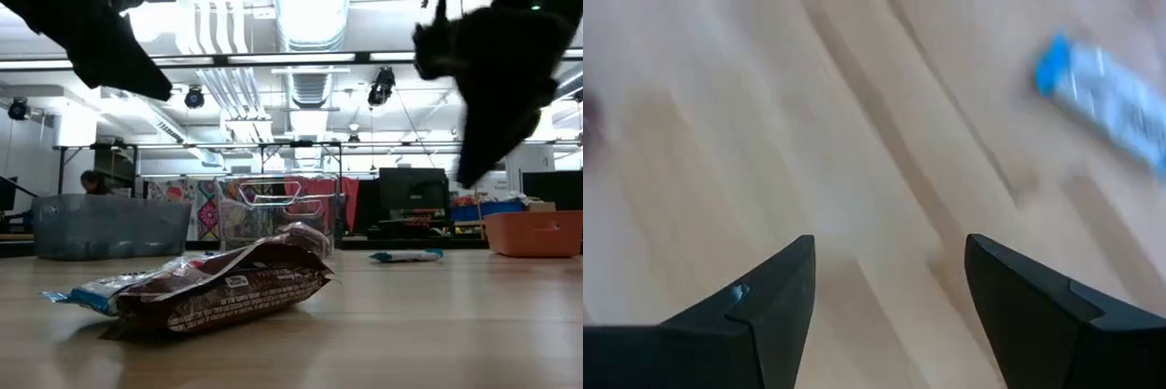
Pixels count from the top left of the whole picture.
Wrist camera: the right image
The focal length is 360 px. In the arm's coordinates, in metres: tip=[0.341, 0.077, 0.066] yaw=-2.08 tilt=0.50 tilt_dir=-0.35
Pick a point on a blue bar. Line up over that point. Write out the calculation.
Blue bar: pixel (1119, 103)
Going straight down, the gripper lands at: (899, 249)
Offset right in the picture ≈ 0.111 m
Offset up in the picture ≈ 0.074 m
Picture right, in the arm's axes = (cos(yaw), sin(yaw)) = (cos(-2.08), sin(-2.08)) = (-0.487, -0.873)
Picture up, in the arm's axes = (-sin(yaw), cos(yaw)) = (0.873, -0.487)
Move = offset right × picture right + offset up × picture up = 0.111 × (-0.487, -0.873) + 0.074 × (0.873, -0.487) = (0.011, -0.133) m
Goal = tip + move = (0.341, 0.077) + (0.011, -0.133) = (0.352, -0.056) m
Distance to move = √(0.011² + (-0.133)²) = 0.133 m
Lined up before the move (within 0.02 m)? 0.133 ≥ 0.02, so no
